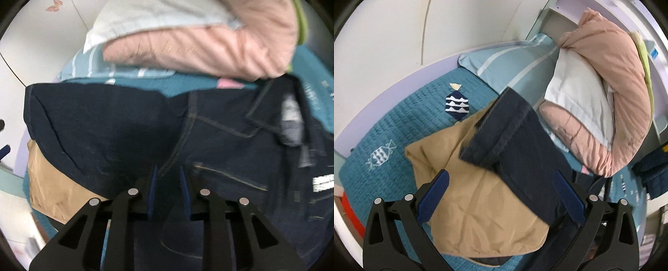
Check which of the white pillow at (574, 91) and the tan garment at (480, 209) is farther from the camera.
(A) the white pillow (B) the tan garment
A
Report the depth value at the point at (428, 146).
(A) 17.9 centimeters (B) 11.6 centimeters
A
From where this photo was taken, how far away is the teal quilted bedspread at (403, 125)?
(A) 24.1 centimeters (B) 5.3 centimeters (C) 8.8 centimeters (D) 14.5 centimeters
A
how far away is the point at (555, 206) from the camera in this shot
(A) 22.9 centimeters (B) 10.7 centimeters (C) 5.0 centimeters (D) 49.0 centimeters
A
